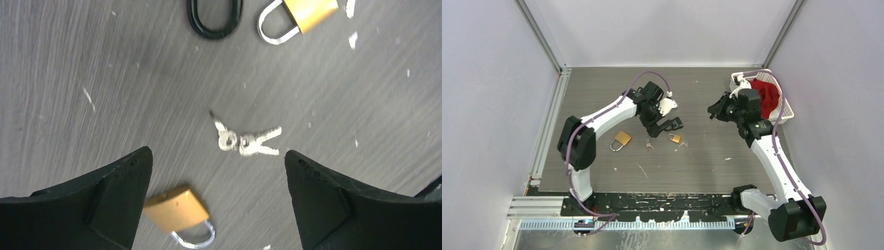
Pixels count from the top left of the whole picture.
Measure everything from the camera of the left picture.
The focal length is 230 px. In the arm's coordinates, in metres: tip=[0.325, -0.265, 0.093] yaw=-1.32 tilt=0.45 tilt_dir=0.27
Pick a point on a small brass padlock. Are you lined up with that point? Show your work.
Small brass padlock: pixel (302, 14)
Spot straight below the gripper: (218, 112)
Offset right in the picture: about 0.063 m
Offset up in the picture: about 0.084 m
Picture right, in the arm's axes = (cos(yaw), sin(yaw)) = (cos(-1.32), sin(-1.32)) = (0.248, -0.969)
Picture up, in the arm's axes = (-sin(yaw), cos(yaw)) = (0.969, 0.248)
Move = offset right * picture right + offset up * picture up = 0.063 * (0.248, -0.969) + 0.084 * (0.969, 0.248) = (0.097, -0.040) m
Goal = tip + move = (0.325, -0.265) + (0.097, -0.040) = (0.422, -0.305) m
Length of the move = sqrt(0.097^2 + (-0.040)^2) = 0.105 m
Lined up (within 0.02 m)? 0.105 >= 0.02, so no
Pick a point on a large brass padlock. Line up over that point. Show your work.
Large brass padlock: pixel (174, 211)
Spot straight below the gripper: (218, 112)
Offset right in the picture: about -0.052 m
Offset up in the picture: about -0.117 m
Picture right, in the arm's axes = (cos(yaw), sin(yaw)) = (cos(-1.32), sin(-1.32)) = (0.248, -0.969)
Picture up, in the arm's axes = (-sin(yaw), cos(yaw)) = (0.969, 0.248)
Move = offset right * picture right + offset up * picture up = -0.052 * (0.248, -0.969) + (-0.117) * (0.969, 0.248) = (-0.126, 0.021) m
Goal = tip + move = (0.325, -0.265) + (-0.126, 0.021) = (0.199, -0.244) m
Length of the move = sqrt((-0.126)^2 + 0.021^2) = 0.128 m
Already lined up (within 0.02 m)? 0.128 >= 0.02, so no
